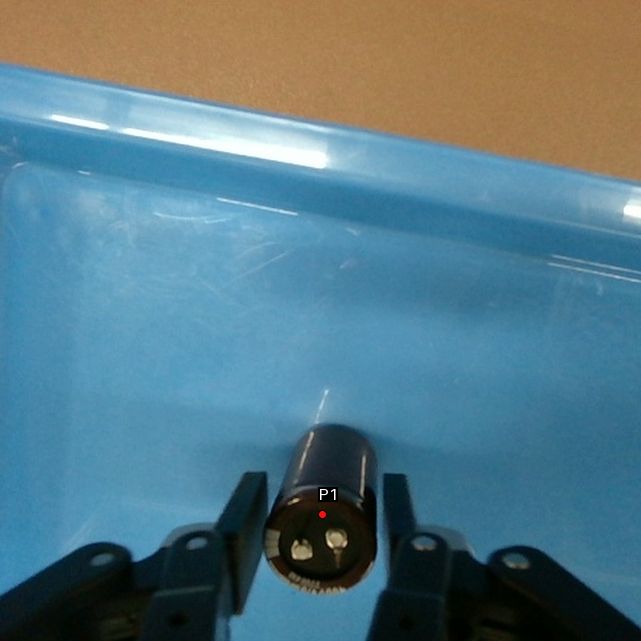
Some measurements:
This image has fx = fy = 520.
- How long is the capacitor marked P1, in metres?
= 0.052
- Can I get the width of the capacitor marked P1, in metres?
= 0.028
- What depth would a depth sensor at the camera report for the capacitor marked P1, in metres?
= 0.133
